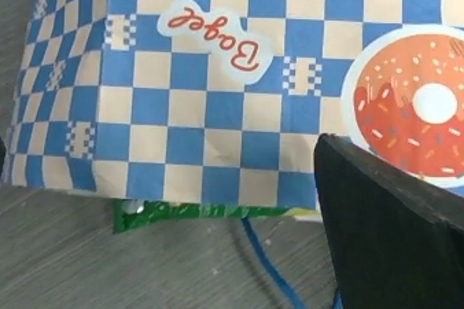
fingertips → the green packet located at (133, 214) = 0.13 m
